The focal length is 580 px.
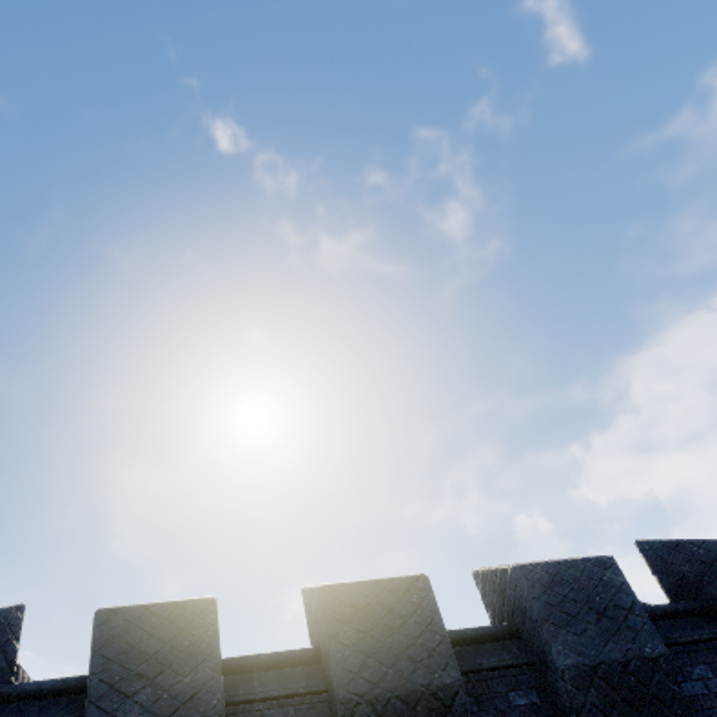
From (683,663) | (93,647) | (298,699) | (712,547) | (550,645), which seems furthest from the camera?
(712,547)

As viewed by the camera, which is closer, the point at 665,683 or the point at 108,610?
the point at 108,610

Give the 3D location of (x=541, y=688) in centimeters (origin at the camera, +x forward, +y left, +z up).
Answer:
(711, -202, -384)

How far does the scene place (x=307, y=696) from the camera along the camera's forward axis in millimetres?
6485

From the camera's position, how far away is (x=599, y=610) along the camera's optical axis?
24.3 feet

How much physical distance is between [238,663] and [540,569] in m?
3.85

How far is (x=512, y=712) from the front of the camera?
22.5 ft

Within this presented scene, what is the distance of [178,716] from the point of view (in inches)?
221

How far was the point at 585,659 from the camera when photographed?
22.8 feet

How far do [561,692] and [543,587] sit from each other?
1.11m

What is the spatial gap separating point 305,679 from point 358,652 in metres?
0.73

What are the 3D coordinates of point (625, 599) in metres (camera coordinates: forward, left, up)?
(7.58, -3.11, -2.94)

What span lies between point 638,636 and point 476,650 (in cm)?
181

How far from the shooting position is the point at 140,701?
562cm

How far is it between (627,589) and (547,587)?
1.00m

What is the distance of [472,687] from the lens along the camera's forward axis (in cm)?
695

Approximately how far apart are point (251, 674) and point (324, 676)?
83cm

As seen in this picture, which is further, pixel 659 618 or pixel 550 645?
pixel 659 618

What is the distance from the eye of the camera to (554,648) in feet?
22.8

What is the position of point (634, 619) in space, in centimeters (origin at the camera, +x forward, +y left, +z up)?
(742, -314, -310)

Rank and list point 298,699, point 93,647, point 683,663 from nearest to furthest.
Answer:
point 93,647 → point 298,699 → point 683,663

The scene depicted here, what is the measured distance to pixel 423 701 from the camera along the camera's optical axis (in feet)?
20.7

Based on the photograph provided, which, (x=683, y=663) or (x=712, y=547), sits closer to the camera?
(x=683, y=663)
